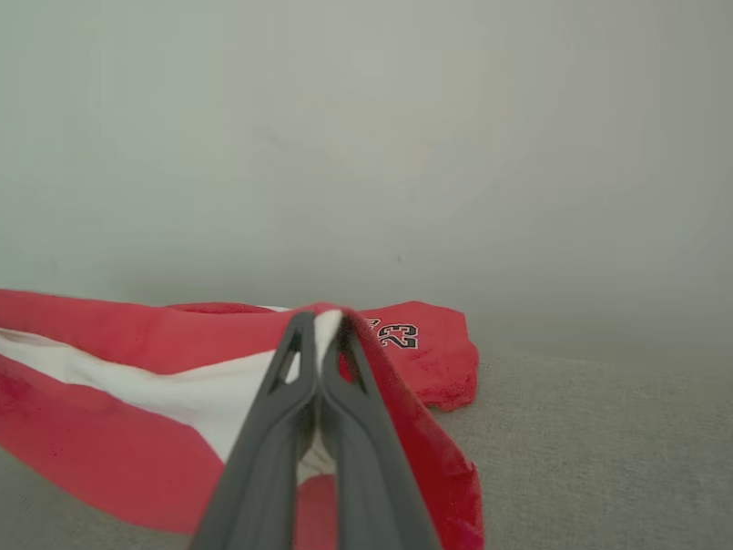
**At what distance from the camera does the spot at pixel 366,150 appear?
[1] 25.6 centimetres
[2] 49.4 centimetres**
[2]

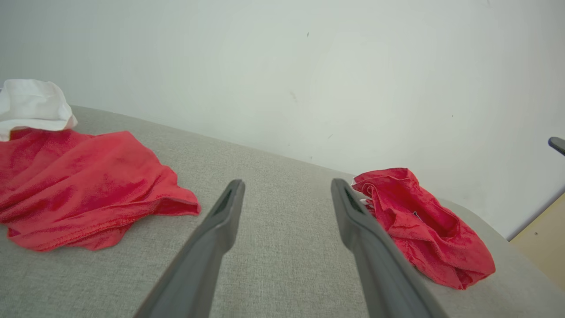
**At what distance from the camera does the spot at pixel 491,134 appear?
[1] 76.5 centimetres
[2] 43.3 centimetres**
[1]

